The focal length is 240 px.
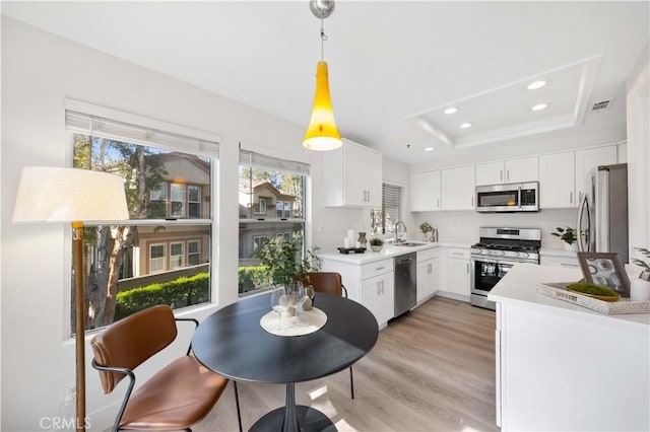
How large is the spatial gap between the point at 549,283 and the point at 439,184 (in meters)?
3.23

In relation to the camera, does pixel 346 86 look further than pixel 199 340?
Yes

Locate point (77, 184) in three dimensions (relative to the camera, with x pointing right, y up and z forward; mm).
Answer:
(-1122, 145, 1085)

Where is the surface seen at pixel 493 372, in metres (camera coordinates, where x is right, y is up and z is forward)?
(1.47, -1.37, 2.09)

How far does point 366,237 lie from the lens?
3725 mm

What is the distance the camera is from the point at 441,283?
407 cm

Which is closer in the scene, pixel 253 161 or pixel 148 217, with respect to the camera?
pixel 148 217

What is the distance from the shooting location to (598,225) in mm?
2170

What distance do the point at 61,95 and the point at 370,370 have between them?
3.01 m

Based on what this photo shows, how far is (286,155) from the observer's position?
8.86 feet

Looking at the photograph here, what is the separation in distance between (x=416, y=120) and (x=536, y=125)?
1698 millimetres

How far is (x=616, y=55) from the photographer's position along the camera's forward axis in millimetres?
1659

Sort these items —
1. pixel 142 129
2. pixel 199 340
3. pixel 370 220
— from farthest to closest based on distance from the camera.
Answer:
1. pixel 370 220
2. pixel 142 129
3. pixel 199 340

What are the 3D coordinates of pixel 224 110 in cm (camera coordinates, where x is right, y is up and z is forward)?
(-92, 98, 221)

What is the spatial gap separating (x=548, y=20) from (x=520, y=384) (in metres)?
2.06

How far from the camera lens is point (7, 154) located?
130 centimetres

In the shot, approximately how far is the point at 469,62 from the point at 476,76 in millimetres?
237

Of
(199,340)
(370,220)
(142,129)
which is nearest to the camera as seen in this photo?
(199,340)

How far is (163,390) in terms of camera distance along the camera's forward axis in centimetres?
126

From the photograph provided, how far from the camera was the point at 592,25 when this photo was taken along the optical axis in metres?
1.42

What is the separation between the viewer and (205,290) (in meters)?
2.15

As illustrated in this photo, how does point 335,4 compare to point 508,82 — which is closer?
point 335,4

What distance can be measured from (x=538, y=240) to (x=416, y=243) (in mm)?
1721
